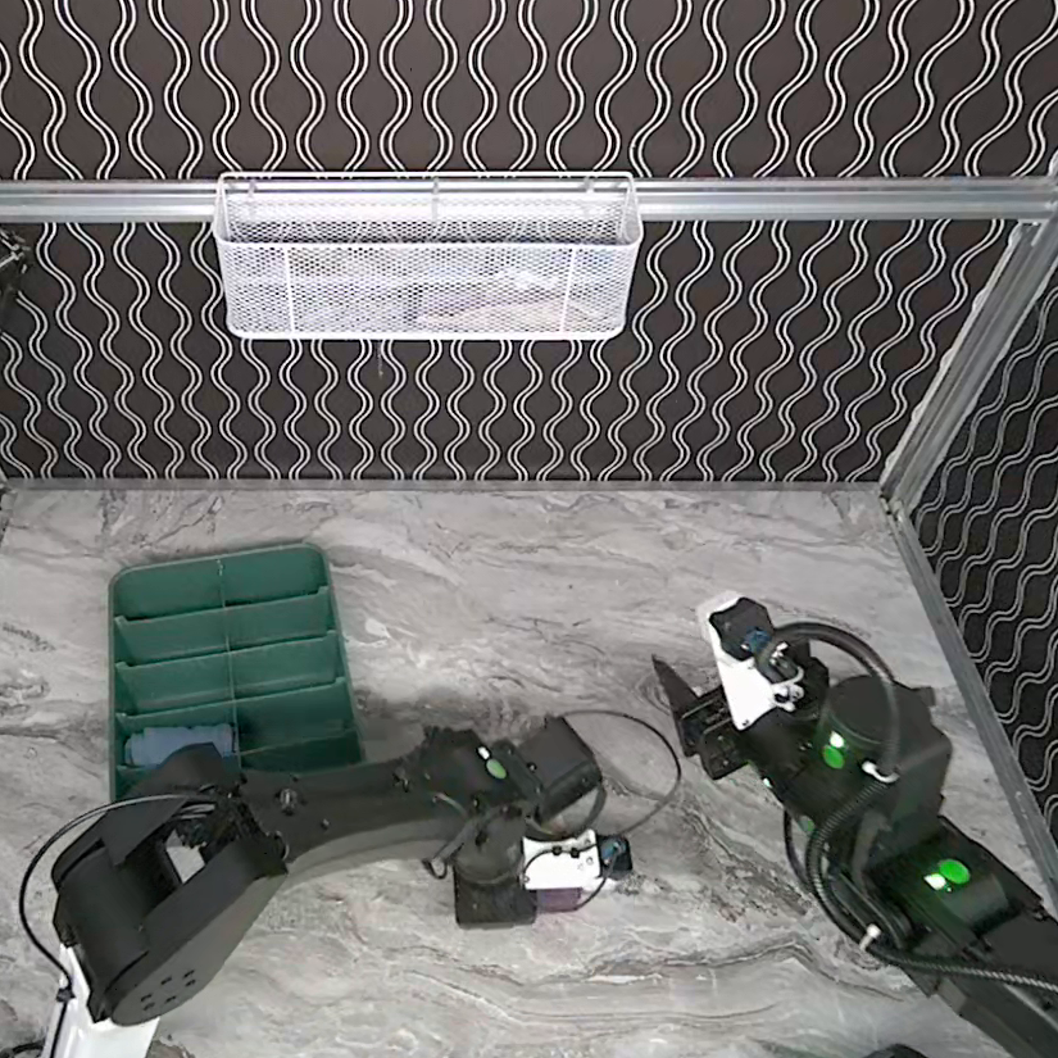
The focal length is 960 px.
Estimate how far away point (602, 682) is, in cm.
105.0
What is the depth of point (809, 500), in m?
1.21
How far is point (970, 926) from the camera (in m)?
0.53
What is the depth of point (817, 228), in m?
1.00
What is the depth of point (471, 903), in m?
0.79
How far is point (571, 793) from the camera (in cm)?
73.6
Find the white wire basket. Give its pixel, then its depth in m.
(293, 268), 0.874 m
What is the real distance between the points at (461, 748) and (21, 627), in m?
0.64
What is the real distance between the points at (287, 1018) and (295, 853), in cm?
39.3
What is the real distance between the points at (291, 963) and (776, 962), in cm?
43.6
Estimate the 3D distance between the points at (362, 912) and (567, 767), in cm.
28.6
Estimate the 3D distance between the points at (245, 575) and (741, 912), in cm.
59.9
